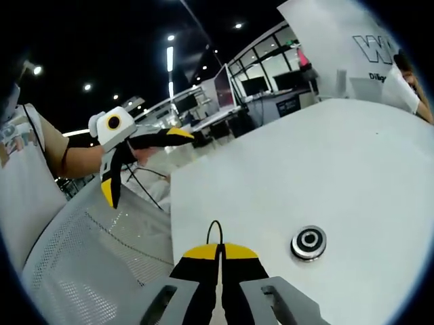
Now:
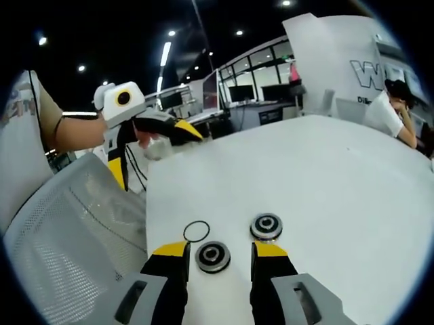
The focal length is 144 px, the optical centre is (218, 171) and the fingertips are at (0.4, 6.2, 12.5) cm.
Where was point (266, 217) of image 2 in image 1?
[309, 231]
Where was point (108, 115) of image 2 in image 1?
[103, 141]
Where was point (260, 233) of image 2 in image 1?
[302, 252]
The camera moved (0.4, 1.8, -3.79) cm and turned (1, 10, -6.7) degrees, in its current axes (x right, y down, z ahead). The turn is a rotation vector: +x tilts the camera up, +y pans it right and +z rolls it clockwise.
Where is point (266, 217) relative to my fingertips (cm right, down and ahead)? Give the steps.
Match in image 1: (309, 231)
Lens distortion: too large to triangulate
Estimated depth ≈ 18.4 cm
Right of the camera ≈ 6.7 cm
Down from the camera ≈ 6.3 cm
Offset = (right, down, depth) − fingertips = (6.7, 6.3, 18.4) − (0.4, 6.2, 12.5) = (6.3, 0.1, 5.9) cm
Between the fingers? no
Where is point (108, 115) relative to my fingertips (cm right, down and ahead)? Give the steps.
Match in image 1: (103, 141)
Lens distortion: too large to triangulate
Estimated depth ≈ 16.2 cm
Right of the camera ≈ -17.1 cm
Down from the camera ≈ -8.8 cm
Offset = (right, down, depth) − fingertips = (-17.1, -8.8, 16.2) − (0.4, 6.2, 12.5) = (-17.5, -15.0, 3.7) cm
Between the fingers? no
